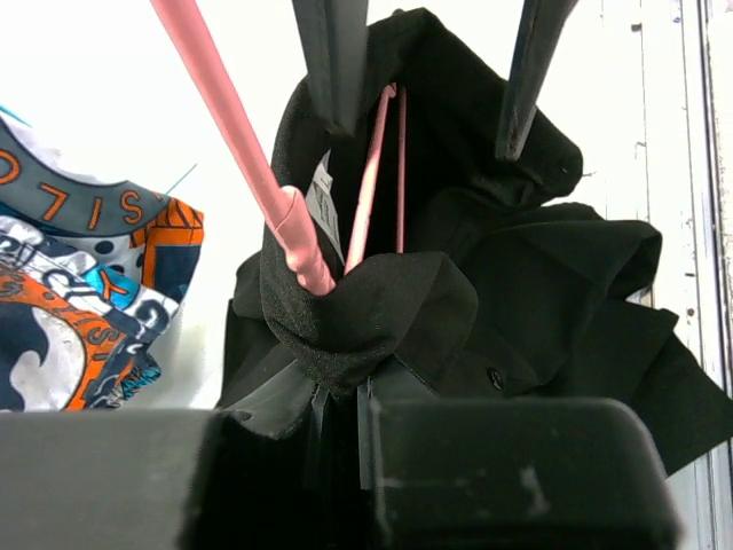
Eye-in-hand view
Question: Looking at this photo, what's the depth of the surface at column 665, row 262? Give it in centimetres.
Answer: Approximately 32 cm.

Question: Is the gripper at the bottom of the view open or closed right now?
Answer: The gripper looks closed, pinching the dark fabric.

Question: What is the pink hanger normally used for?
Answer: Hanging up clothes

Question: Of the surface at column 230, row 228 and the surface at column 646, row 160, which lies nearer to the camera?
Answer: The surface at column 646, row 160.

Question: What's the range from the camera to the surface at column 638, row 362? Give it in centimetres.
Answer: Approximately 29 cm.

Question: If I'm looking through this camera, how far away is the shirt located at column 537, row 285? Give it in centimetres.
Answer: Approximately 29 cm.

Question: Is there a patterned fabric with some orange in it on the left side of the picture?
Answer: Yes, there is.

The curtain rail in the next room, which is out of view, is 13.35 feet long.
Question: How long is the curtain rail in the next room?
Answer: The curtain rail in the next room is 13.35 feet long.

